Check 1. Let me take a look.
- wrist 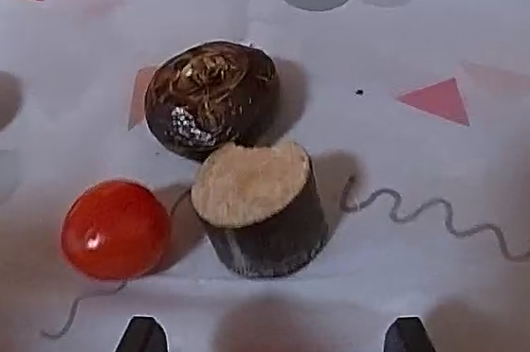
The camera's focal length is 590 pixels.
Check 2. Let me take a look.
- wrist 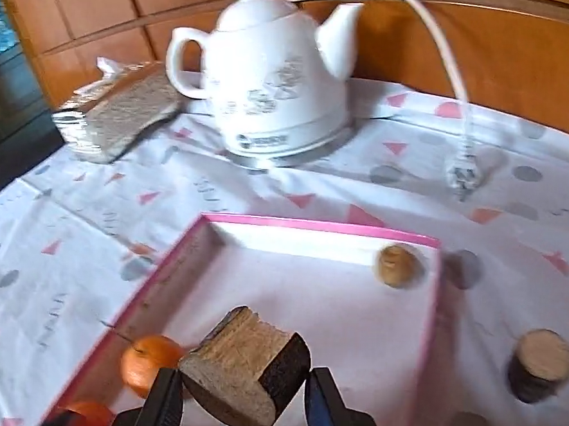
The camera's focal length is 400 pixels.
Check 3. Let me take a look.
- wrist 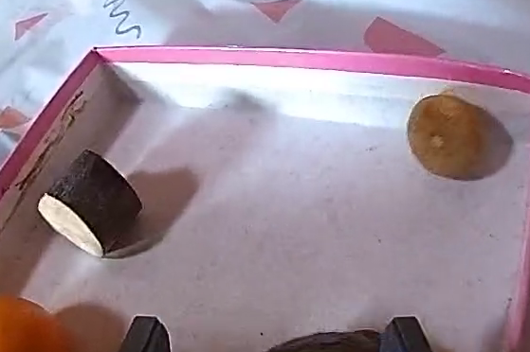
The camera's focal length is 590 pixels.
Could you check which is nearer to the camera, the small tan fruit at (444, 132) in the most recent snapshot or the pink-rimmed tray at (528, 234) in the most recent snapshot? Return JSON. {"answer": "pink-rimmed tray"}
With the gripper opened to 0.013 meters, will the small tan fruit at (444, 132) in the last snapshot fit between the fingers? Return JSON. {"answer": false}
